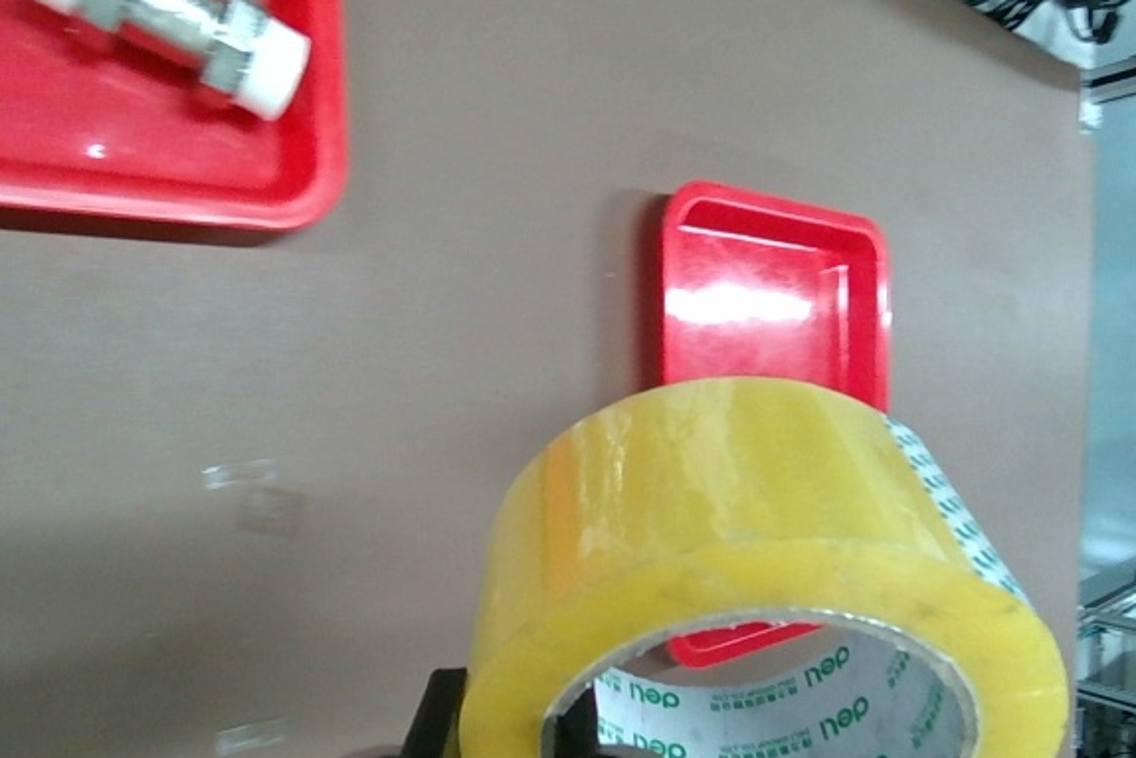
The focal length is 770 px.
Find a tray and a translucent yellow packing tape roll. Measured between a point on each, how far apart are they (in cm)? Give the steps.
Tray: at (46, 123), depth ≈ 32.0 cm
Translucent yellow packing tape roll: at (709, 503), depth ≈ 12.2 cm
Offset across the image ≈ 27.8 cm
Depth offset = 32.0 - 12.2 = 19.8 cm
Total distance = sqrt(offset across the image^2 + depth offset^2) = sqrt(27.8^2 + 19.8^2) = 34.1 cm
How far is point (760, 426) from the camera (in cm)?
13.8
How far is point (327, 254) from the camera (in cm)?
39.7
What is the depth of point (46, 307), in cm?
32.4
